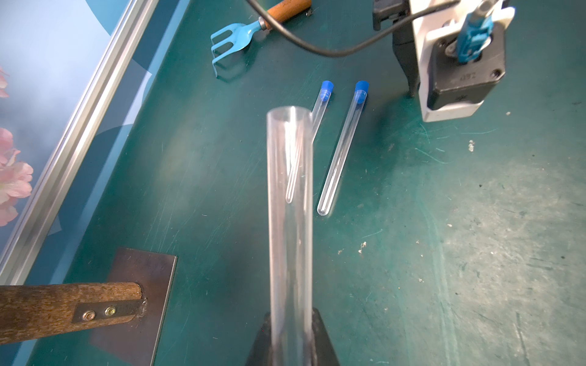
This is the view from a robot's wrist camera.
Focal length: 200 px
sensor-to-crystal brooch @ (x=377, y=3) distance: not in frame
greater camera distance (the blue stopper @ (x=327, y=88), pixel (x=99, y=32)): pixel (x=99, y=32)
